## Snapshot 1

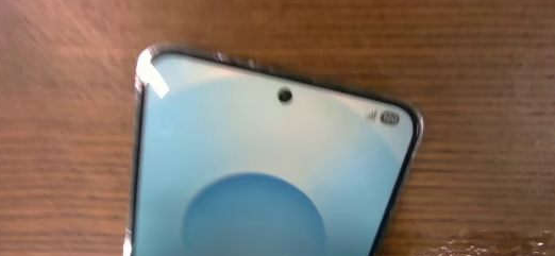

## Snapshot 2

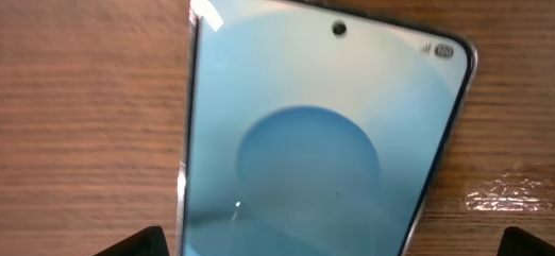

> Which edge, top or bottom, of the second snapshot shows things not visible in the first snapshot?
bottom
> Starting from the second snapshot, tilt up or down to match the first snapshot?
up
